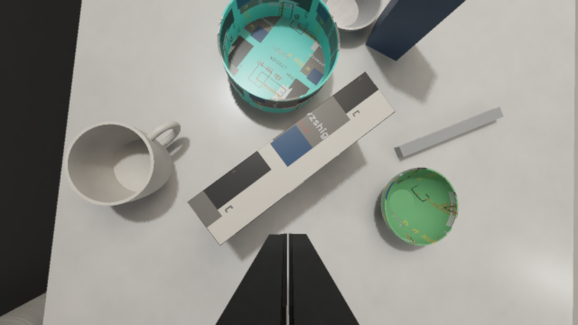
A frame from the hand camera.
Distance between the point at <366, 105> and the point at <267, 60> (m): 0.194 meters
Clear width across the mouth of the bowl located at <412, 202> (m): 0.102 meters
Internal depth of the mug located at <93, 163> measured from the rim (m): 0.077 meters
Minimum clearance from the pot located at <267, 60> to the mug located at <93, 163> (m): 0.089 meters
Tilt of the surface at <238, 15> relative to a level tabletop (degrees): 89°
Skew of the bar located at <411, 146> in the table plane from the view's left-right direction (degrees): 21°
